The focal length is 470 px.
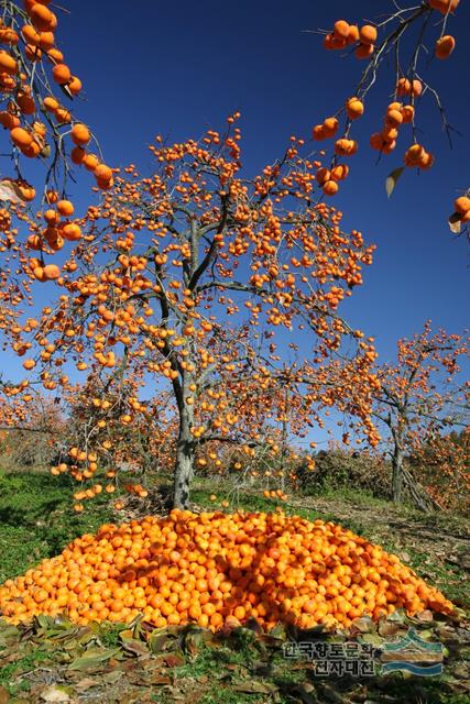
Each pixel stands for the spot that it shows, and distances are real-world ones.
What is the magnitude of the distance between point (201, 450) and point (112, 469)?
26.8ft

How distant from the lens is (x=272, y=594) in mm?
4438

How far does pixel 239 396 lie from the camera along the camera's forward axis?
24.1ft

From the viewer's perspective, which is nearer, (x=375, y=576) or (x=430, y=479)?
(x=375, y=576)

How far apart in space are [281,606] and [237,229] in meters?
5.78

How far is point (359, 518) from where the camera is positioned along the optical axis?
29.9 ft

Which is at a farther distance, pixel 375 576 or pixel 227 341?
pixel 227 341

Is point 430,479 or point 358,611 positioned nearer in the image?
point 358,611

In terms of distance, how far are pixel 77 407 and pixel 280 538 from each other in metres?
4.29

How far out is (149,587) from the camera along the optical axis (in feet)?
15.3

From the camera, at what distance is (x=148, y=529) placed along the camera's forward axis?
5.68 metres

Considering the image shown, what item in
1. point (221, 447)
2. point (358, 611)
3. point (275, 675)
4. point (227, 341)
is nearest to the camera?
point (275, 675)

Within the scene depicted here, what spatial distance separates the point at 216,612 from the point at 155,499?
5285 millimetres

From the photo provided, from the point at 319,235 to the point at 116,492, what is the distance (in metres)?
7.02

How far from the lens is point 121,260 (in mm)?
5258

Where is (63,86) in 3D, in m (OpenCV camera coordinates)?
(-0.70, -1.08, 1.89)

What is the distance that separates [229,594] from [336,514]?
220 inches

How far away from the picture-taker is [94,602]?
4551 mm

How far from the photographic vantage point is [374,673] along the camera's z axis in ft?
11.2

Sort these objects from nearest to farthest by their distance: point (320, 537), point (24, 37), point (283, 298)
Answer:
1. point (24, 37)
2. point (320, 537)
3. point (283, 298)

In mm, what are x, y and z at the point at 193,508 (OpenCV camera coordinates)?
(-799, 2995, 8922)

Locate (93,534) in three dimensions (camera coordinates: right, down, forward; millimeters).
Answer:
(-2323, 2981, 7645)

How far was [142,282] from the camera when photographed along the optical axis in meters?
5.47
